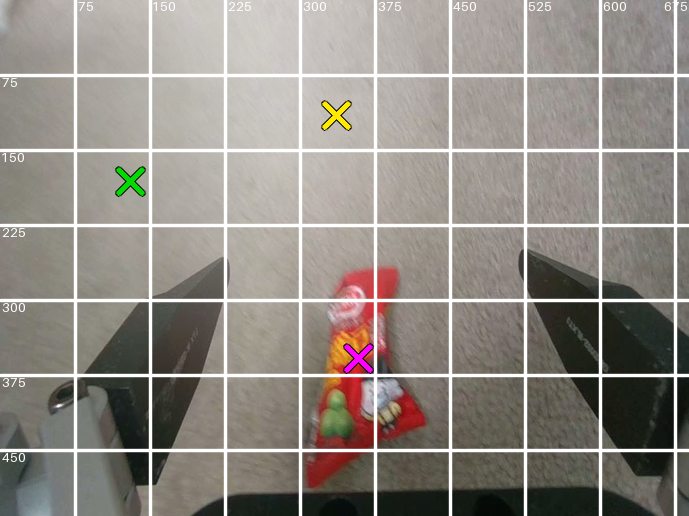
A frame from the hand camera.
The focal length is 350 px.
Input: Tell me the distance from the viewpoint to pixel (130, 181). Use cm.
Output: ~23 centimetres
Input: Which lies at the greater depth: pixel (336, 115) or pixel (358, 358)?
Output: Pixel (336, 115)
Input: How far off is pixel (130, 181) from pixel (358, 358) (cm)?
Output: ~18 centimetres
